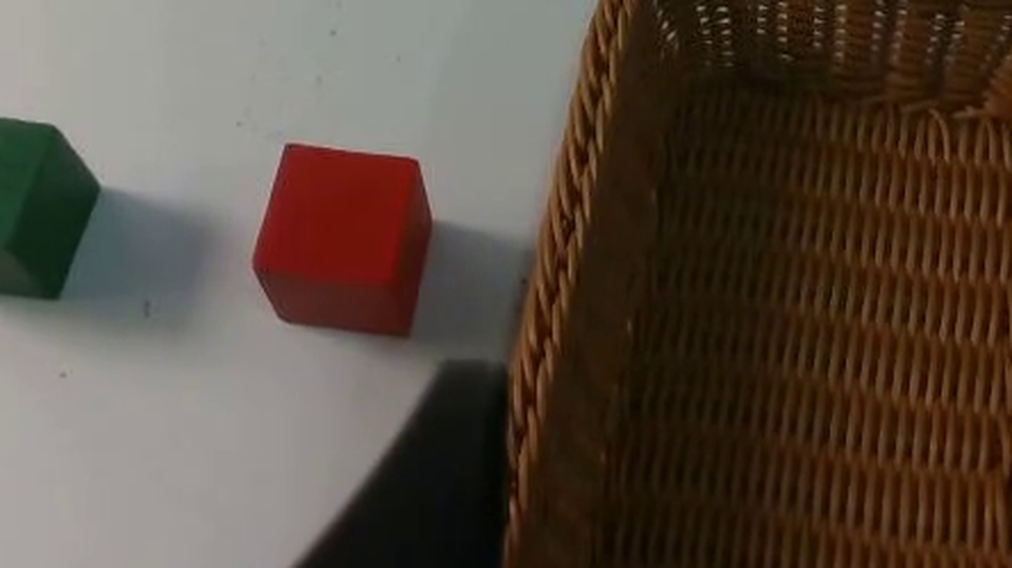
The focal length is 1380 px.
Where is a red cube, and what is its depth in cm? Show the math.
Location: (342, 237)
Edges: (330, 329), (355, 153)
Span in the image = sqrt((355 - 330)**2 + (329 - 153)**2) = 178 px
True span ~ 6.6 cm
Depth = focal length * true span / span in the image = 1380 * 6.6 / 178 = 51.2 cm
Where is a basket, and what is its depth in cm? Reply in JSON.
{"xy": [569, 255], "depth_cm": 45.7}
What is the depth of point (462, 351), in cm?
50.7
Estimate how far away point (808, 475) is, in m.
0.474
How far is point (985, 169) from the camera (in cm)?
53.2
